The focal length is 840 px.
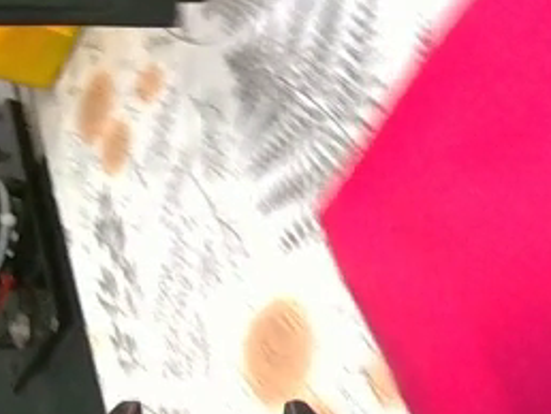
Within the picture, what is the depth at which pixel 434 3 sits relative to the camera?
0.290 meters

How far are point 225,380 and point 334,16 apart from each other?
0.146 meters

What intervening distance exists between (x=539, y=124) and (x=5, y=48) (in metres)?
0.350

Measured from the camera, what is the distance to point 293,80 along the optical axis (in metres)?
0.337

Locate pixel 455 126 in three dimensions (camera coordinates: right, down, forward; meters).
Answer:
(0.049, -0.021, 0.236)

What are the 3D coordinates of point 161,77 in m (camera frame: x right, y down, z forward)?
(-0.056, -0.062, 0.418)

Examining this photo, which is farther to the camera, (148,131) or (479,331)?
(148,131)

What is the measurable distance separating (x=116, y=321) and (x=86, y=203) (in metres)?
0.080

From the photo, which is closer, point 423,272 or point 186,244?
point 423,272

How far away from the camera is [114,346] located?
0.398m

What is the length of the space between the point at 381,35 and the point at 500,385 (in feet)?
0.468

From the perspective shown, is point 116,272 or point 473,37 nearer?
point 473,37

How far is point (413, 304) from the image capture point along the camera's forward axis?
0.778ft

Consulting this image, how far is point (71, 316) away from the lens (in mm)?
441

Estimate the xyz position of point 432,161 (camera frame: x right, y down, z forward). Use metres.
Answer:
(0.044, -0.012, 0.241)

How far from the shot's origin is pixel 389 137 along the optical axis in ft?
0.847

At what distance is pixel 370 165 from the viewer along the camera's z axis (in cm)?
26.4

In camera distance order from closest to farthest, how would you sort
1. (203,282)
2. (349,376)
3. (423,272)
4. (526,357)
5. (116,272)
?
(526,357) → (423,272) → (349,376) → (203,282) → (116,272)

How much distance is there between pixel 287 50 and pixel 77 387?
0.656 feet

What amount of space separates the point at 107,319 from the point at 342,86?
172 mm

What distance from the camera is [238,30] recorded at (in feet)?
1.232

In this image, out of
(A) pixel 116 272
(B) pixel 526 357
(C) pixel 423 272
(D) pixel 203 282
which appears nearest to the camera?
(B) pixel 526 357

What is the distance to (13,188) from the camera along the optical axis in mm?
503
